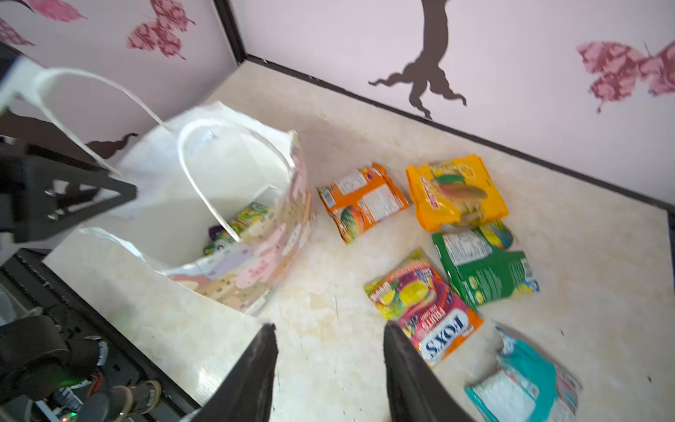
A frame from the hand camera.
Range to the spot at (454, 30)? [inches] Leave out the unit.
19.1
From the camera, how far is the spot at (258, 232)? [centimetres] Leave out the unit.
24.1
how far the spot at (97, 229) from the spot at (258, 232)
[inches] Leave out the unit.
6.3
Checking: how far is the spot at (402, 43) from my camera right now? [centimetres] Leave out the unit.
55.0
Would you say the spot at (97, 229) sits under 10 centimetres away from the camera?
no
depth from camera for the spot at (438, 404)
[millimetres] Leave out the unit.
57
